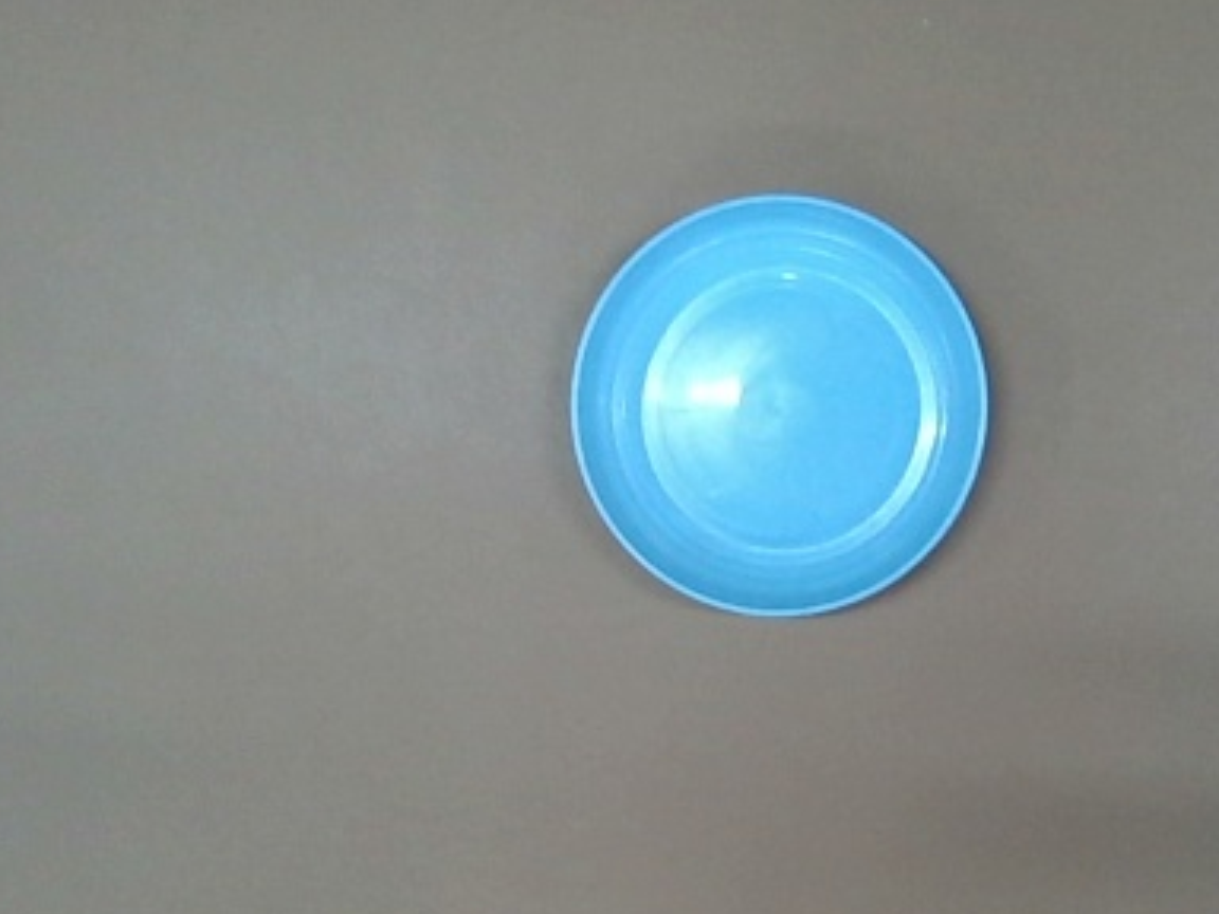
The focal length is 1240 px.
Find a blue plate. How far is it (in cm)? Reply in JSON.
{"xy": [779, 395], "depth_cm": 60.4}
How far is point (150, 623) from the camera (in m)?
0.64
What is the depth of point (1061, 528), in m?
0.61
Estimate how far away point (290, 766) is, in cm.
64.7
